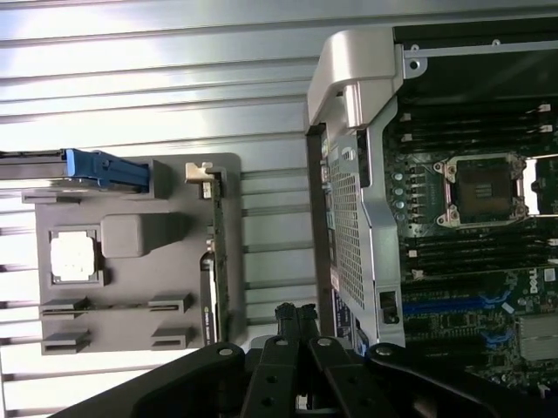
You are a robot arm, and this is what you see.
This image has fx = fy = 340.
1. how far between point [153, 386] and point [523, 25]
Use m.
0.264
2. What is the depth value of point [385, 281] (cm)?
20.5
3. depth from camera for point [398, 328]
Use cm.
20.6
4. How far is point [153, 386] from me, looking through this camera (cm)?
8.2
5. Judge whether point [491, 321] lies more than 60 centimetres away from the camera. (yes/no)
no
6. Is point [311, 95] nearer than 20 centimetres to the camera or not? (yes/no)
no
